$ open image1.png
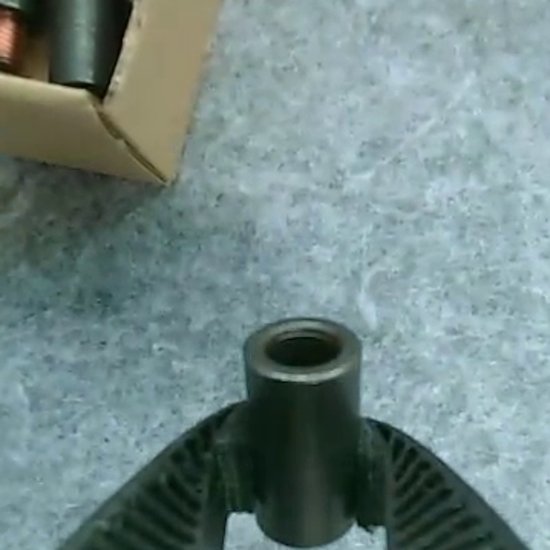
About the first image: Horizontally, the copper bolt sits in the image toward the left.
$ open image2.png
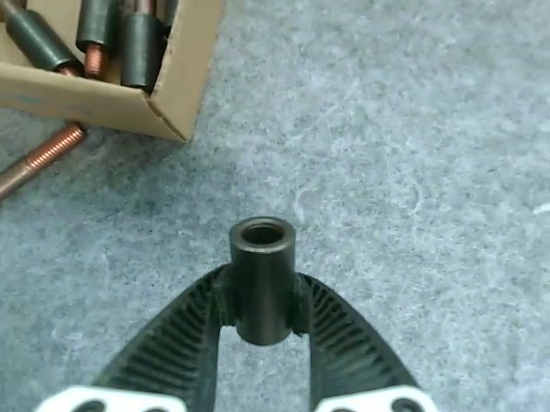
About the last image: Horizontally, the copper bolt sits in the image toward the left.
